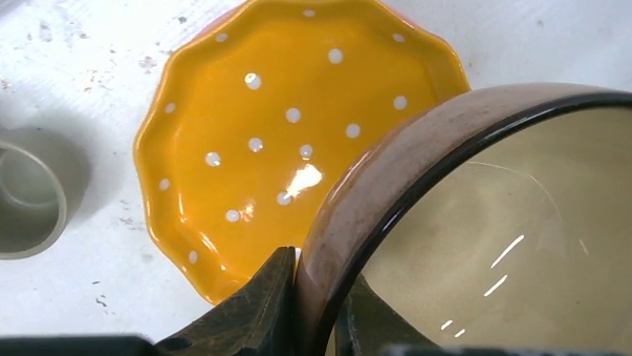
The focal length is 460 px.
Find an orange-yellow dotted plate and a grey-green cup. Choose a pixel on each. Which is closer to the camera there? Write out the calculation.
Orange-yellow dotted plate: at (293, 83), depth ≈ 24.2 cm
Grey-green cup: at (6, 175), depth ≈ 26.9 cm
Compare the depths: 24.2 < 26.9
Closer to the camera: orange-yellow dotted plate
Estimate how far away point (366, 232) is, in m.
0.090
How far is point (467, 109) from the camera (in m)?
0.102
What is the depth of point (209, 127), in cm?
24.6
